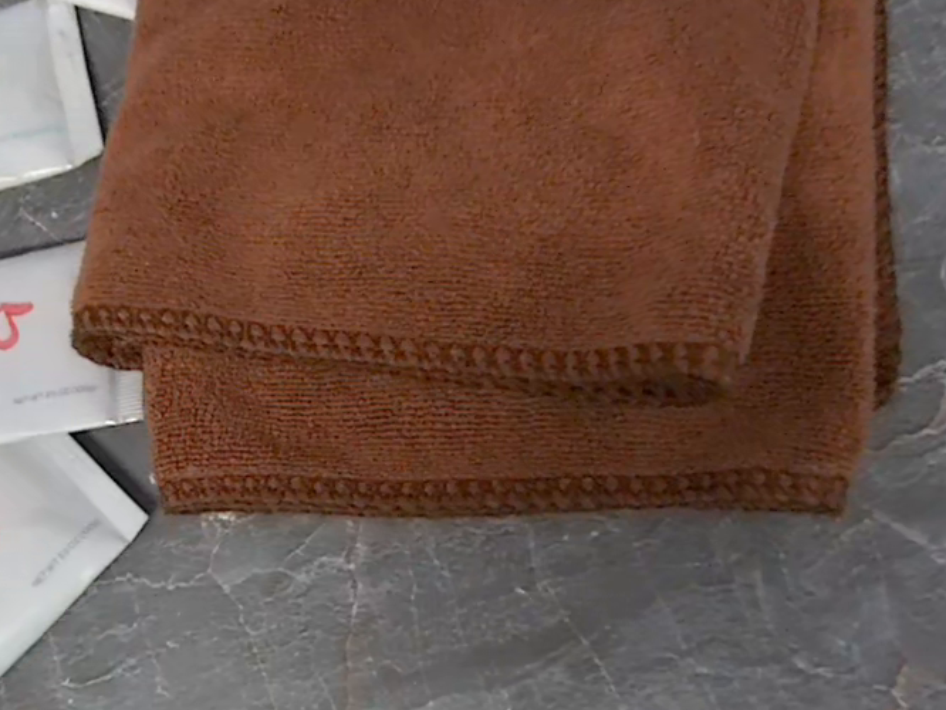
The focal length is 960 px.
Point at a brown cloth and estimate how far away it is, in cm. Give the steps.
Location: (489, 243)
Edges: (120, 115), (879, 74)
Span in pixels = sqrt((879 - 120)^2 + (115 - 74)^2) = 760 px
Actual span: about 15.0 cm
Depth = focal length * actual span / span in pixels = 960 * 15.0 / 760 = 18.9 cm
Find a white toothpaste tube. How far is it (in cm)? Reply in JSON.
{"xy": [14, 521], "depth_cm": 22.6}
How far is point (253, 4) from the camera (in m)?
0.203
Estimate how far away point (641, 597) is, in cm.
19.7
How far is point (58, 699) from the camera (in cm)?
22.0
